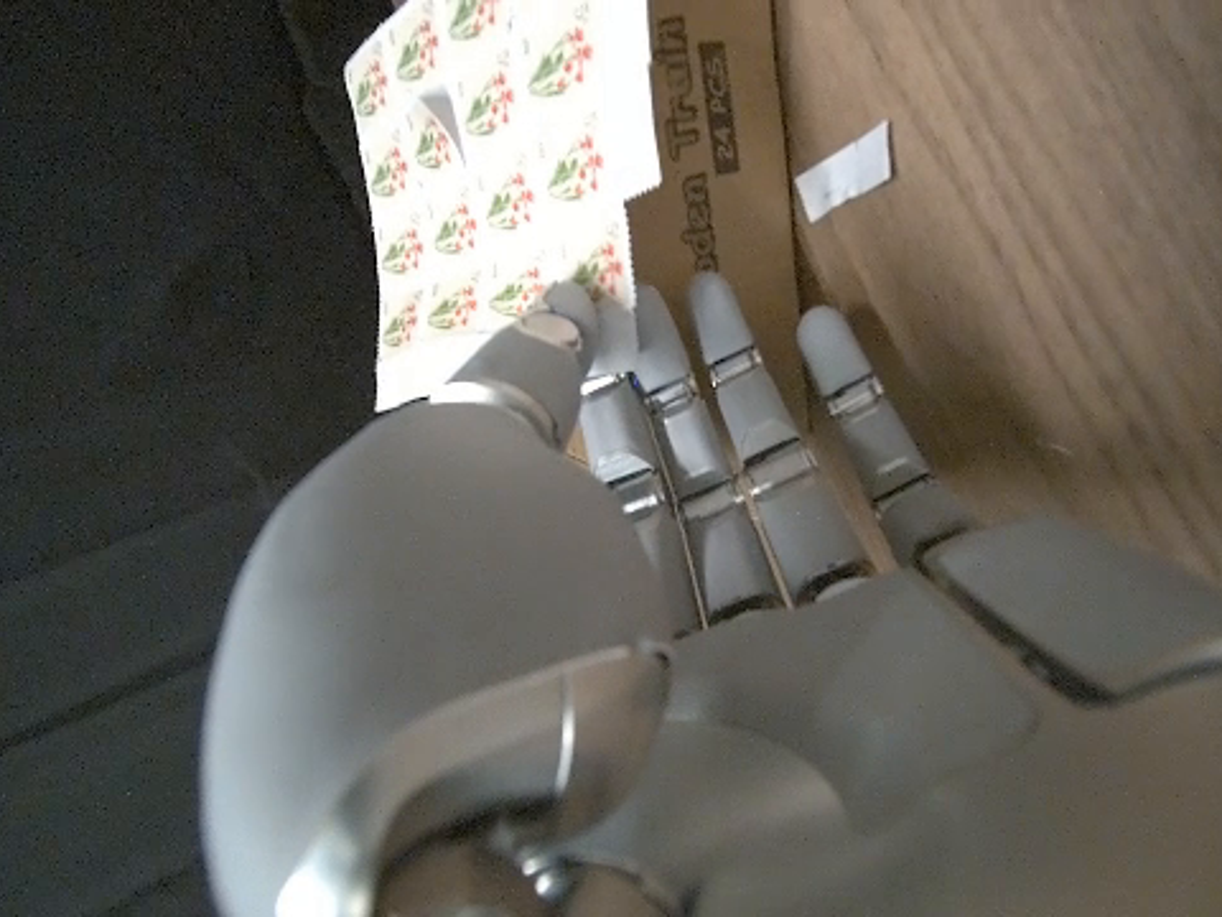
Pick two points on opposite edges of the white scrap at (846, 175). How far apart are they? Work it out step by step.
Real size ≈ 3.1 cm
Endpoints: (801, 205), (893, 146)
Size in pixels = √((893 − 801)² + (205 − 146)²) = 109 px
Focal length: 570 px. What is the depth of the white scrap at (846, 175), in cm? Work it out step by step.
Distance from the camera = focal length × real size ÷ size in pixels = 570 × 3.1 ÷ 109 = 16.2 cm
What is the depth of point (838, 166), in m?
0.160
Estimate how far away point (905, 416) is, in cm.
16.8
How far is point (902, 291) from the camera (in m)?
0.156
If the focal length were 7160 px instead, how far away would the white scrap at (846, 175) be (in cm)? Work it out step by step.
Distance from the camera = focal length × real size ÷ size in pixels = 7160 × 3.1 ÷ 109 = 203.6 cm
